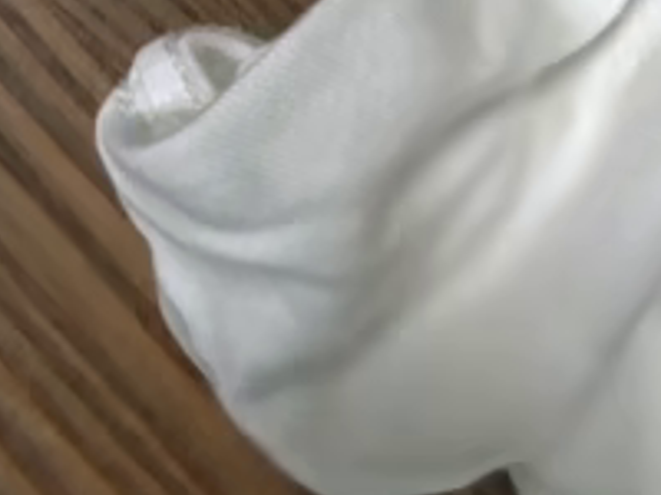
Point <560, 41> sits 122 mm from the camera.
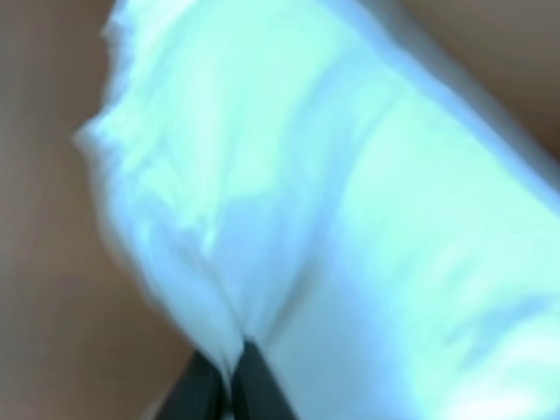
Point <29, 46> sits 408 mm from the camera.
